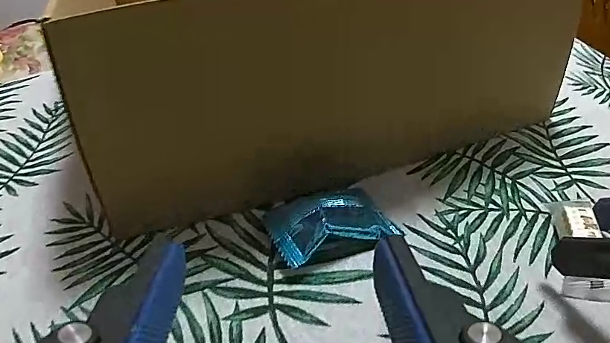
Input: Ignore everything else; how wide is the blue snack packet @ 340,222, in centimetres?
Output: 3.3 centimetres
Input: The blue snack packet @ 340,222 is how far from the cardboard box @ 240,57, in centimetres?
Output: 9.0 centimetres
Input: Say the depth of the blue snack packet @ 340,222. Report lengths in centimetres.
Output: 21.2 centimetres
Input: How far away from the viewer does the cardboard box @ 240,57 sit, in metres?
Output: 0.185 metres
